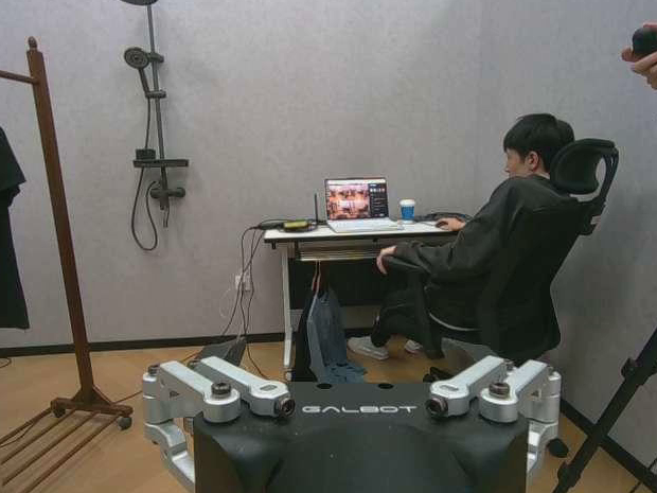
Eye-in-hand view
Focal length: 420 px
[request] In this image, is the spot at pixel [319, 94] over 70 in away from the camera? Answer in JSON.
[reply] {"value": true}
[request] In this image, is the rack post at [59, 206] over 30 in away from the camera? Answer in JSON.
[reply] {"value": true}
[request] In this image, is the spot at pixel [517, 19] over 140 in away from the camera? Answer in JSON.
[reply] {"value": false}
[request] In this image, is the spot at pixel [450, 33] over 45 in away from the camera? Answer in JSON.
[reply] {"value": true}
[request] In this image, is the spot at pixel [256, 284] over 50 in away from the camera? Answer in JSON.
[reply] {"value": true}
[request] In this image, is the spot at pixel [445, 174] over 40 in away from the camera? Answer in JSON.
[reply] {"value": true}
